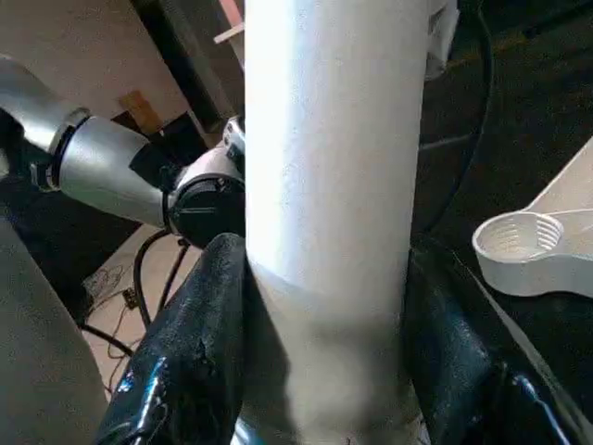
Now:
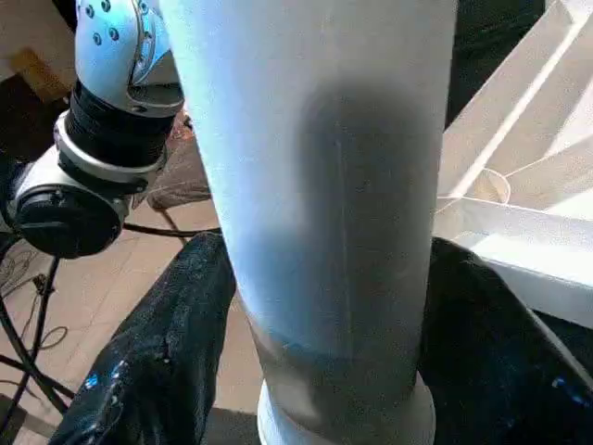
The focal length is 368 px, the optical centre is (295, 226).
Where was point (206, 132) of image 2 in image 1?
moved
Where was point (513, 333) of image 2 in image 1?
on the gripper
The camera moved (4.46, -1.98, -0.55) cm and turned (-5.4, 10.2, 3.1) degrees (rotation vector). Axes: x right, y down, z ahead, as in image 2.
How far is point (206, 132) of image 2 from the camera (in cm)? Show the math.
Match in image 1: it moved, so can't triangulate
Estimated depth: about 5.5 cm
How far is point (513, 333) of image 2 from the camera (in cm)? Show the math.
Match in image 1: it moves with the camera, so can't triangulate
Estimated depth: about 6.2 cm
